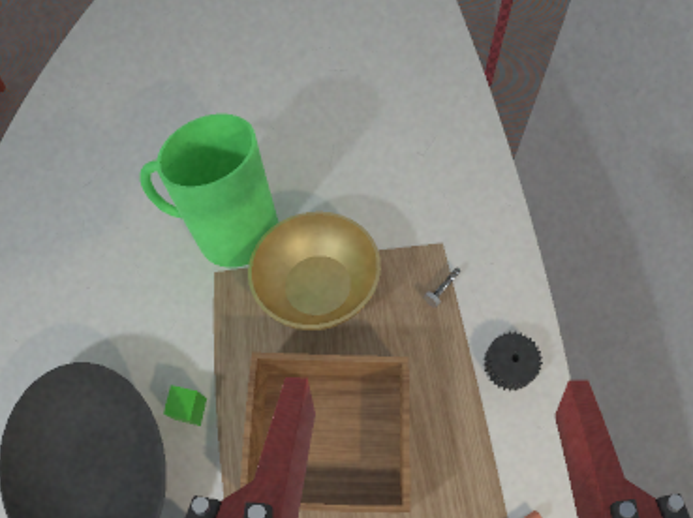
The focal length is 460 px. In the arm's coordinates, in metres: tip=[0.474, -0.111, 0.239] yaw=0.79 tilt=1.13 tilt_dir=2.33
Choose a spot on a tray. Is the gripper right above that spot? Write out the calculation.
Tray: pixel (342, 428)
Going straight down, the gripper lands at: (404, 457)
Offset right in the image ≈ -0.045 m
Offset up in the image ≈ 0.024 m
Image right, in the arm's axes = (cos(yaw), sin(yaw)) = (cos(0.79), sin(0.79)) = (0.704, 0.710)
Image up, in the arm's axes = (-sin(yaw), cos(yaw)) = (-0.710, 0.704)
Move = offset right × image right + offset up × image up = -0.045 × (0.704, 0.710) + 0.024 × (-0.710, 0.704) = (-0.049, -0.015) m
Goal = tip + move = (0.474, -0.111) + (-0.049, -0.015) = (0.425, -0.126) m
Distance to move = √((-0.049)² + (-0.015)²) = 0.051 m
Lined up (within 0.02 m)? 0.051 ≥ 0.02, so no
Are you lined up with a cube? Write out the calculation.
Cube: pixel (184, 406)
Going straight down, the gripper lands at: (404, 457)
Offset right in the image ≈ -0.166 m
Offset up in the image ≈ 0.028 m
Image right, in the arm's axes = (cos(yaw), sin(yaw)) = (cos(0.79), sin(0.79)) = (0.704, 0.710)
Image up, in the arm's axes = (-sin(yaw), cos(yaw)) = (-0.710, 0.704)
Move = offset right × image right + offset up × image up = -0.166 × (0.704, 0.710) + 0.028 × (-0.710, 0.704) = (-0.137, -0.098) m
Goal = tip + move = (0.474, -0.111) + (-0.137, -0.098) = (0.337, -0.209) m
Distance to move = √((-0.137)² + (-0.098)²) = 0.168 m
Lined up (within 0.02 m)? 0.168 ≥ 0.02, so no
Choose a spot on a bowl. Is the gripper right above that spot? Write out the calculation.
Bowl: pixel (314, 271)
Going straight down, the gripper lands at: (404, 457)
Offset right in the image ≈ -0.078 m
Offset up in the image ≈ 0.159 m
Image right, in the arm's axes = (cos(yaw), sin(yaw)) = (cos(0.79), sin(0.79)) = (0.704, 0.710)
Image up, in the arm's axes = (-sin(yaw), cos(yaw)) = (-0.710, 0.704)
Move = offset right × image right + offset up × image up = -0.078 × (0.704, 0.710) + 0.159 × (-0.710, 0.704) = (-0.168, 0.057) m
Goal = tip + move = (0.474, -0.111) + (-0.168, 0.057) = (0.306, -0.054) m
Distance to move = √((-0.168)² + 0.057²) = 0.177 m
Lined up (within 0.02 m)? 0.177 ≥ 0.02, so no
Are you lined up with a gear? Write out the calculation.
Gear: pixel (511, 361)
Going straight down, the gripper lands at: (404, 457)
Offset right in the image ≈ 0.085 m
Offset up in the image ≈ 0.079 m
Image right, in the arm's axes = (cos(yaw), sin(yaw)) = (cos(0.79), sin(0.79)) = (0.704, 0.710)
Image up, in the arm's axes = (-sin(yaw), cos(yaw)) = (-0.710, 0.704)
Move = offset right × image right + offset up × image up = 0.085 × (0.704, 0.710) + 0.079 × (-0.710, 0.704) = (0.004, 0.116) m
Goal = tip + move = (0.474, -0.111) + (0.004, 0.116) = (0.478, 0.005) m
Distance to move = √(0.004² + 0.116²) = 0.116 m
Lined up (within 0.02 m)? 0.116 ≥ 0.02, so no
